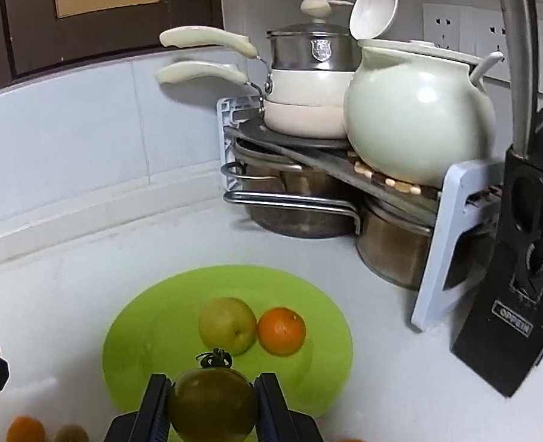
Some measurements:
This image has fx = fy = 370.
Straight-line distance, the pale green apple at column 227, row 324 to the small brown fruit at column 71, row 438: 15 centimeters.
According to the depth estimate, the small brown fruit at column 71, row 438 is 20 centimeters from the camera.
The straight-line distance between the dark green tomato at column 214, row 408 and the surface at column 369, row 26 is 43 centimeters.
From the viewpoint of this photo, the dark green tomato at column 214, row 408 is 9 centimeters away.
